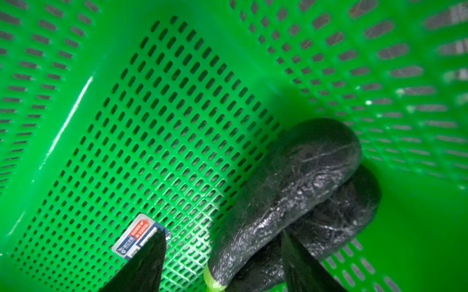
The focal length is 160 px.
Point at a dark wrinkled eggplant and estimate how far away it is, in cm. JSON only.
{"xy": [312, 159], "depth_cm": 8.6}
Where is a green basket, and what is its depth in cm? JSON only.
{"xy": [150, 96], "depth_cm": 11.0}
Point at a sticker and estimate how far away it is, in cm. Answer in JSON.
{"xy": [143, 227], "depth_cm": 14.4}
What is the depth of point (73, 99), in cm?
10.8
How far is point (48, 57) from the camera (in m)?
0.081
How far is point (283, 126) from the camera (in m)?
0.117
